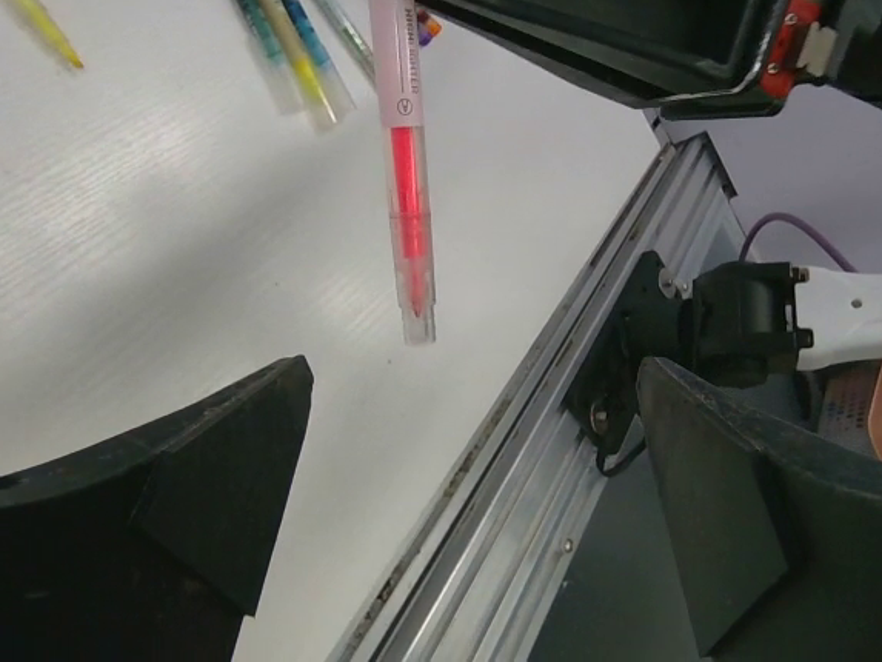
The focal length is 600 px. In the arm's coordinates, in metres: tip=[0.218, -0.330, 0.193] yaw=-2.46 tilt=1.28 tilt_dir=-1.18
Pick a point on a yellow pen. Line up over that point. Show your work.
Yellow pen: at (50, 31)
Spot straight below the gripper: (211, 414)
Offset right in the picture ≈ -0.089 m
Offset up in the picture ≈ 0.154 m
Picture right, in the arm's axes = (cos(yaw), sin(yaw)) = (cos(-2.46), sin(-2.46)) = (-0.777, -0.630)
Picture up, in the arm's axes = (-sin(yaw), cos(yaw)) = (0.630, -0.777)
Move = offset right × picture right + offset up × picture up = -0.089 × (-0.777, -0.630) + 0.154 × (0.630, -0.777) = (0.166, -0.064) m
New position = tip + move = (0.218, -0.330) + (0.166, -0.064) = (0.384, -0.394) m
Length of the move = √(0.166² + (-0.064)²) = 0.178 m
Lined up before the move (within 0.02 m)? 0.178 ≥ 0.02, so no
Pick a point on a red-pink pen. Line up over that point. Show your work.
Red-pink pen: at (391, 0)
Spot straight below the gripper: (211, 414)
Offset right in the picture ≈ -0.043 m (measured parallel to the ground, though from here the point appears right of the landing spot)
Offset up in the picture ≈ 0.069 m
Picture right, in the arm's axes = (cos(yaw), sin(yaw)) = (cos(-2.46), sin(-2.46)) = (-0.777, -0.630)
Picture up, in the arm's axes = (-sin(yaw), cos(yaw)) = (0.630, -0.777)
Move = offset right × picture right + offset up × picture up = -0.043 × (-0.777, -0.630) + 0.069 × (0.630, -0.777) = (0.077, -0.027) m
New position = tip + move = (0.218, -0.330) + (0.077, -0.027) = (0.295, -0.357) m
Length of the move = √(0.077² + (-0.027)²) = 0.082 m
Lined up before the move (within 0.02 m)? 0.082 ≥ 0.02, so no
